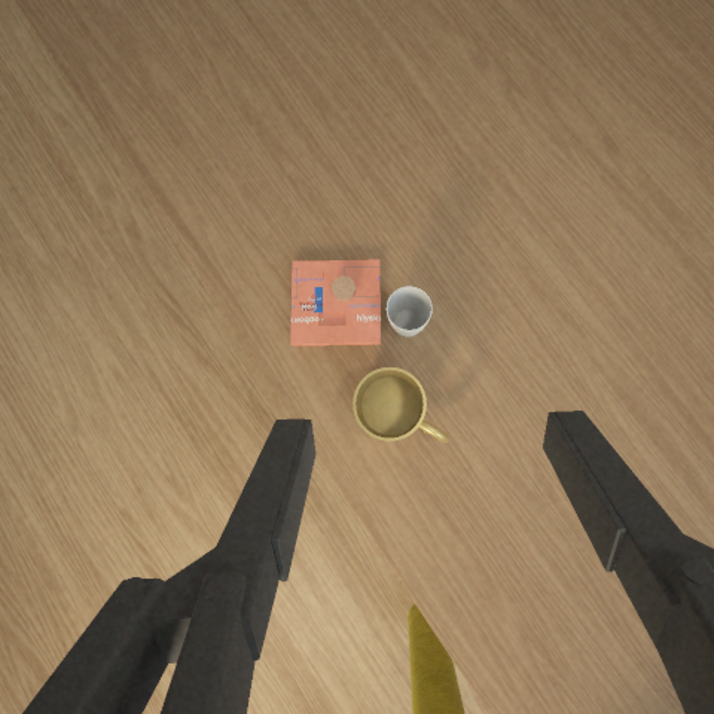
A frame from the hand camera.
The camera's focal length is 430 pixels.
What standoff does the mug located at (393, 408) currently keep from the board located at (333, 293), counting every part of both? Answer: 1.5 inches
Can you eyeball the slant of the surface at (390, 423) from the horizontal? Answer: 0 degrees
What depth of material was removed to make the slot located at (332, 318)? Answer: 0.2 inches
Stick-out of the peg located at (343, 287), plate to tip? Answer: 0.5 inches
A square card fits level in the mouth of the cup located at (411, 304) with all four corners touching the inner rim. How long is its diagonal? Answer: 1.8 inches
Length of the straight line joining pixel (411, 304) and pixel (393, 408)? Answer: 4.9 inches
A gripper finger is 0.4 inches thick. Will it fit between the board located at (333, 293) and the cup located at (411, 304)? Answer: yep
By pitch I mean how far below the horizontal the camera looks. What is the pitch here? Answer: 80 degrees
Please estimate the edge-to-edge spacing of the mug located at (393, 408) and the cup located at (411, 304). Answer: 1.6 inches
